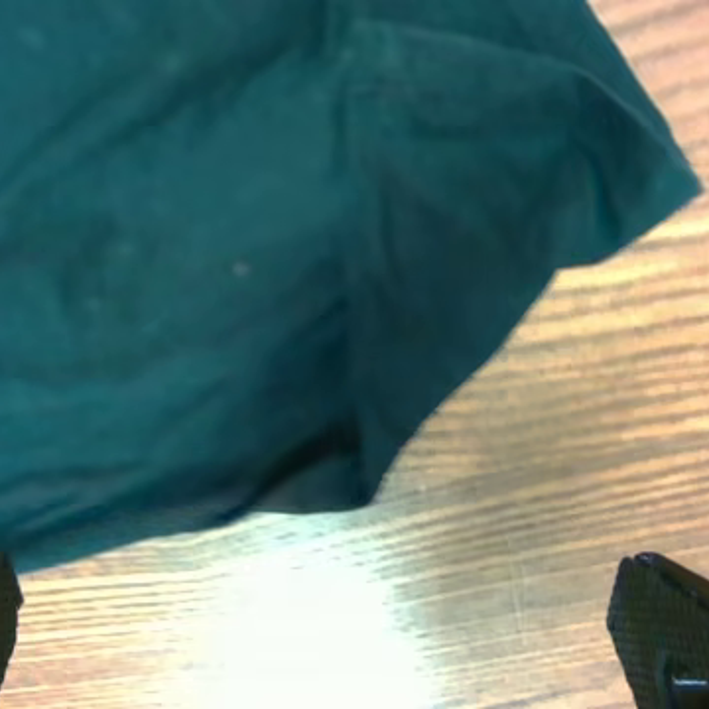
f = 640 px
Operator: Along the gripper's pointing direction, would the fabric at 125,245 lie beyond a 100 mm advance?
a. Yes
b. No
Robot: a
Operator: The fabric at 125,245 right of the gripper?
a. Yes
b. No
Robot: b
